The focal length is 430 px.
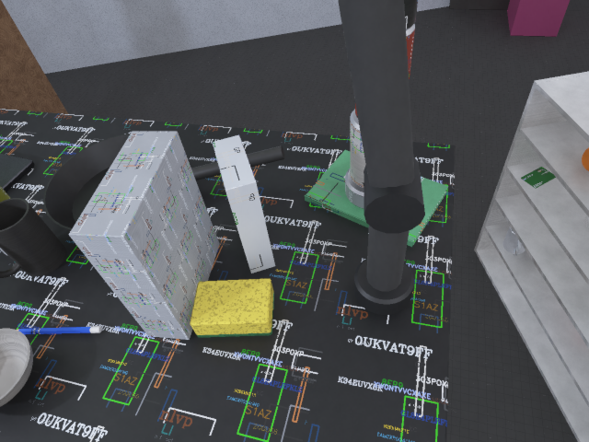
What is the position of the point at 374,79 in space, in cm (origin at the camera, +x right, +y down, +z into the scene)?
(5.9, -10.5, 31.8)

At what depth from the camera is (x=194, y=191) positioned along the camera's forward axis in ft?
1.820

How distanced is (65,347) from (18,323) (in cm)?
9.2

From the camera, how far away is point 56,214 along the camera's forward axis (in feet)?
2.272

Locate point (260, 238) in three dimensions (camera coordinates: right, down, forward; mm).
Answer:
(-45, 23, 566)

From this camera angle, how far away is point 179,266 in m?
0.519

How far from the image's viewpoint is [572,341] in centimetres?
120.8

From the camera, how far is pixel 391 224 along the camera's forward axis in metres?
0.424

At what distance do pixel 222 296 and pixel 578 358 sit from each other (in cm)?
111.0

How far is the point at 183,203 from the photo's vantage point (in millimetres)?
523

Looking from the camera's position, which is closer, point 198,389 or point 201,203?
point 198,389

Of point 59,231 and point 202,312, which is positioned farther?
point 59,231

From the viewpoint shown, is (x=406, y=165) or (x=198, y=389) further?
(x=198, y=389)

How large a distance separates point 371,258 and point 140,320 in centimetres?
29.5

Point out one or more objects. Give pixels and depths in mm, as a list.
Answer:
- sponge [233,308]: 539 mm
- box [244,202]: 510 mm
- pencil [62,330]: 576 mm

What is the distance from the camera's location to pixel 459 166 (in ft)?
6.336

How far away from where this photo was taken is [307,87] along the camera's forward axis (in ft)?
8.134

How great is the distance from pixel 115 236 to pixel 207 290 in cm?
18.7
